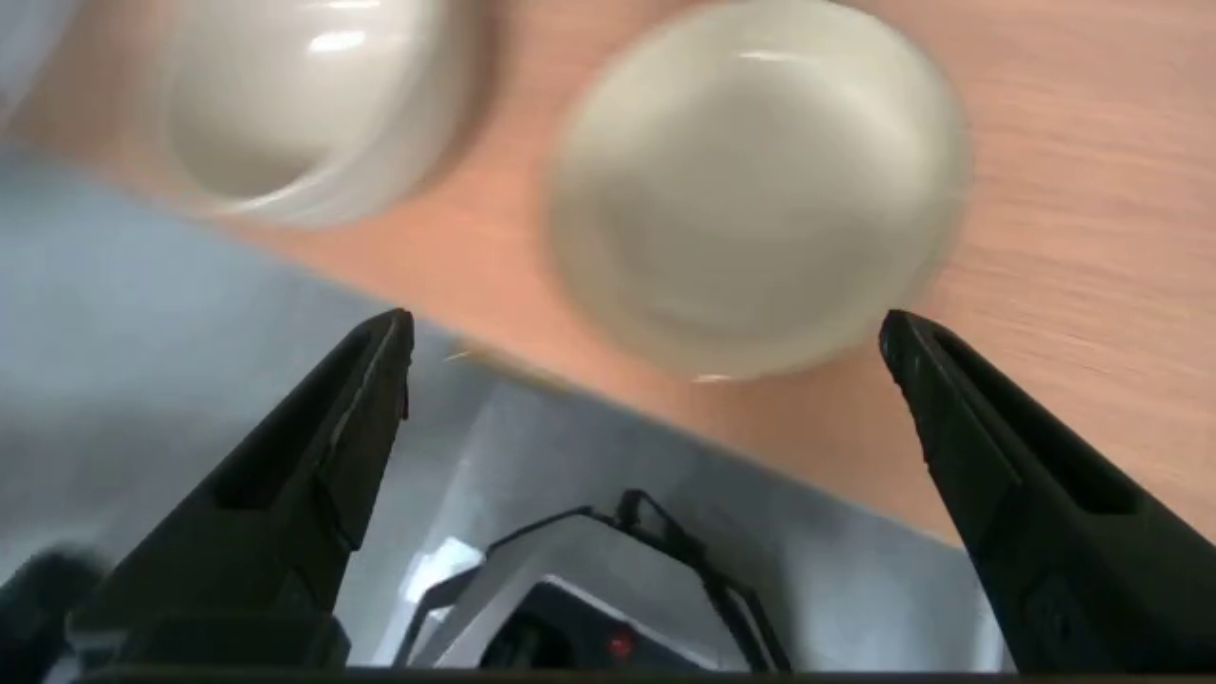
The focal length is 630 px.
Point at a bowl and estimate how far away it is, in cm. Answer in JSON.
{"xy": [715, 276], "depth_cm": 21.6}
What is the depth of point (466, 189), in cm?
28.3
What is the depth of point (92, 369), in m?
0.51
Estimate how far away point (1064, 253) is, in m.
0.19
